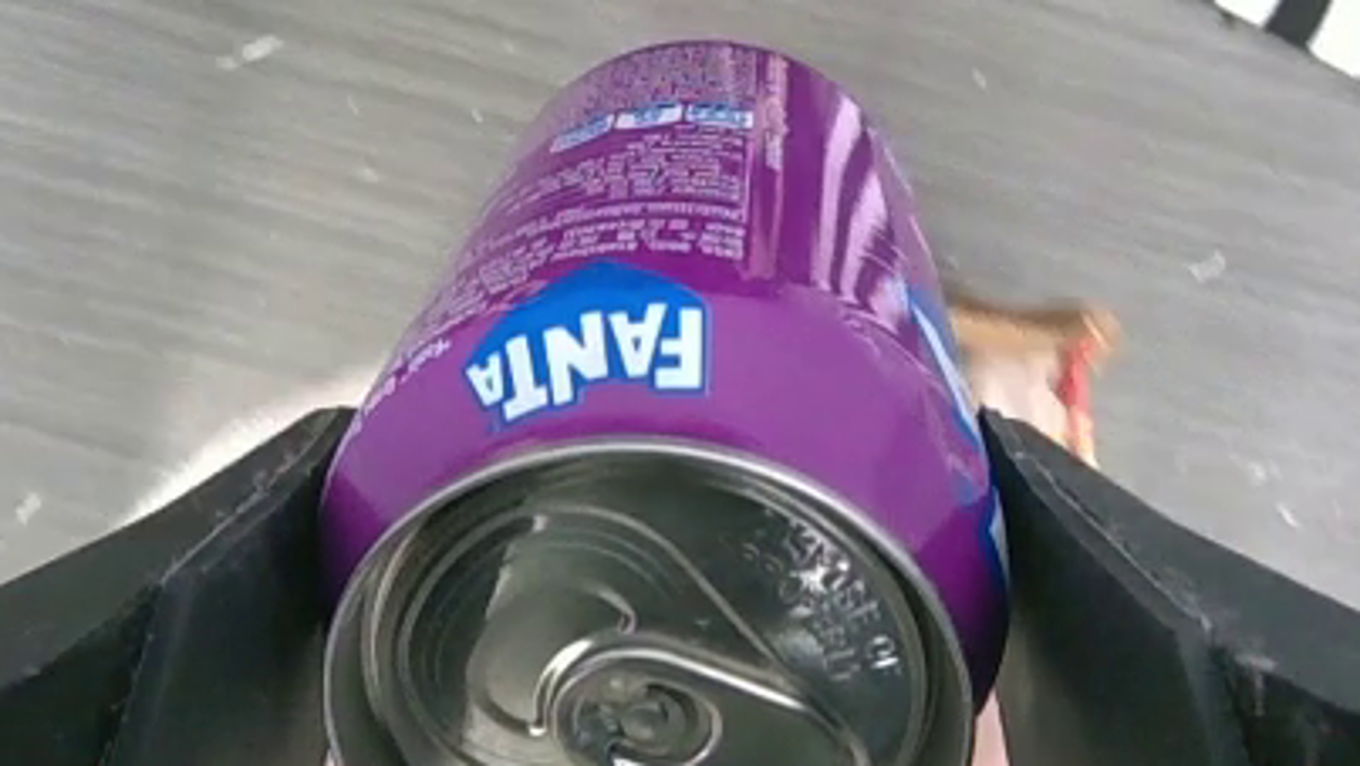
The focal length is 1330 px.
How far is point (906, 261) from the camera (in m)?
0.143
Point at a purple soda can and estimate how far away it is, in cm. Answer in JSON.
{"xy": [659, 514], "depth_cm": 10.6}
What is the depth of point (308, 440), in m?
0.134
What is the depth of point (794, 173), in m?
0.139
